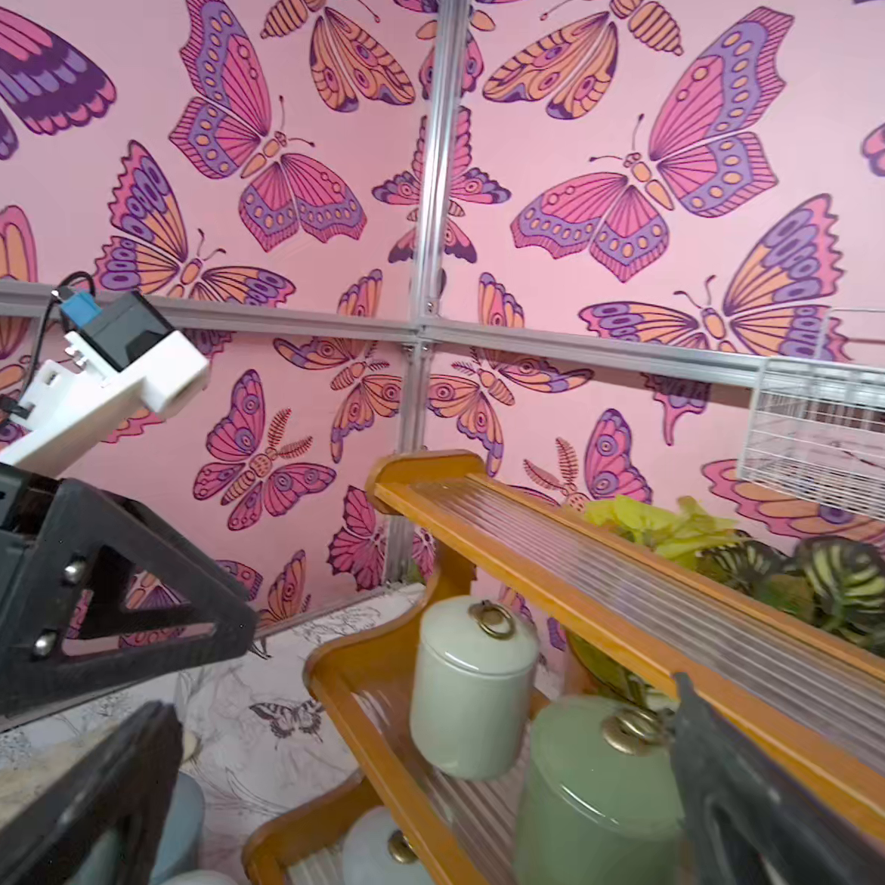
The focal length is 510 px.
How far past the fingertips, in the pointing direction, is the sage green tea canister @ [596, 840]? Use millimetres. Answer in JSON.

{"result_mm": 60}

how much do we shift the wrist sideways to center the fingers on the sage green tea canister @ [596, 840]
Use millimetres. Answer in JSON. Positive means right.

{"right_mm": 73}

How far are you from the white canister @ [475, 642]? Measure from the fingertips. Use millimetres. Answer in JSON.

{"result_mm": 215}

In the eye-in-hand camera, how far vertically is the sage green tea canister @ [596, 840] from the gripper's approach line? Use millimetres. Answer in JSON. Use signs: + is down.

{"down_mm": 148}

